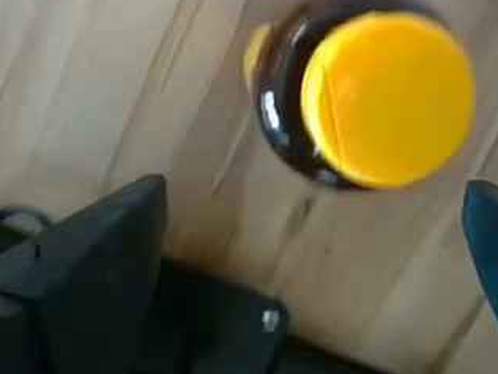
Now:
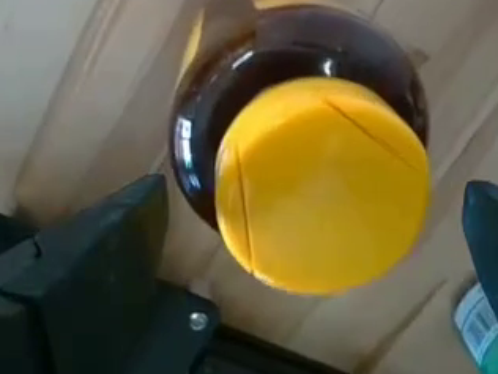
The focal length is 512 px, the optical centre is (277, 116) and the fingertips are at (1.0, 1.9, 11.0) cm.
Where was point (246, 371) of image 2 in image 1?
out of view
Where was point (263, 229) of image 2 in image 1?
[349, 120]
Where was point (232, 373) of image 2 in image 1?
out of view
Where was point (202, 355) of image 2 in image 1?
[276, 361]
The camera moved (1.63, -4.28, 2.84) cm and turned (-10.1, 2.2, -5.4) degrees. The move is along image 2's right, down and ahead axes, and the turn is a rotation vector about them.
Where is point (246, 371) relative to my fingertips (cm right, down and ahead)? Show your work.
Match in image 1: out of view, so can't triangulate
Depth ≈ 26.8 cm
Right of the camera = (x - centre x) * depth / focal length = (246 - 277) * 26.8 / 512 = -1.6 cm
Down from the camera = (y - centre y) * depth / focal length = (371 - 116) * 26.8 / 512 = 13.3 cm
From the fingertips = (right, down, depth) - fingertips = (-1.6, 13.3, 26.8) - (1.0, 1.9, 11.0) = (-2.6, 11.4, 15.8) cm
Between the fingers? no
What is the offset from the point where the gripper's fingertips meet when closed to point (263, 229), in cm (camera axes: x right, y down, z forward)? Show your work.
Match in image 1: (349, 120)
Lens distortion: small
With the camera's turn undone = (349, 120) rotated by (10.1, -2.2, 5.4) degrees = (333, 35)
Parallax in y = 35 - 229 = -194 px
Pixels from centre = 35 - 116 = -81 px
Depth = (focal length * move down - pixels from centre * move ahead) / parallax = (512 * (-4.28) - (-81) * 2.84) / (-194) = (-2191.36 - (-230.04)) / (-194) = -1961.32 / (-194) = 10.1 cm
Right of the camera = (x - centre x) * depth / focal length = (263 - 277) * 10.1 / 512 = -0.3 cm
Down from the camera = (y - centre y) * depth / focal length = (229 - 116) * 10.1 / 512 = 2.2 cm
From the fingertips = (right, down, depth) - fingertips = (-0.3, 2.2, 10.1) - (1.0, 1.9, 11.0) = (-1.3, 0.3, -0.9) cm
Between the fingers? yes
